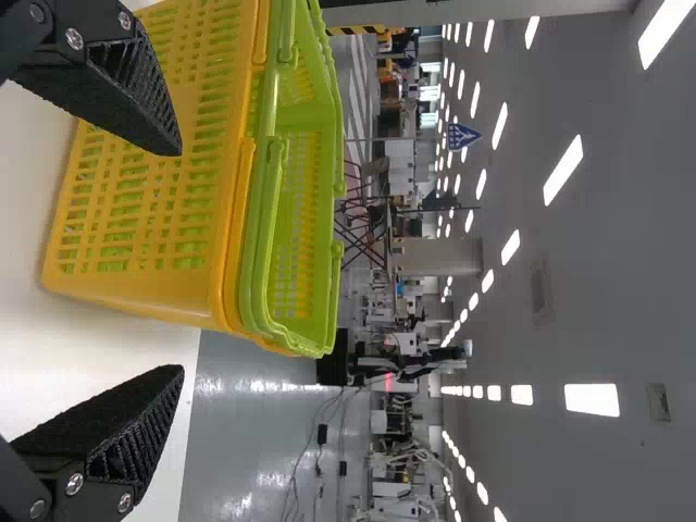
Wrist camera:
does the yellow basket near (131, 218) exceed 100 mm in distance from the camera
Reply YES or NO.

YES

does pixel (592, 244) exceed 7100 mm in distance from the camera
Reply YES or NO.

NO

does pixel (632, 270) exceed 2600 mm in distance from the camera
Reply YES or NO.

YES

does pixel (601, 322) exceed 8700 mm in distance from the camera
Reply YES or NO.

NO

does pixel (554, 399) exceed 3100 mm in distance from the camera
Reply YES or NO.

YES

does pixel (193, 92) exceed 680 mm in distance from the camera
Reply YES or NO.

NO

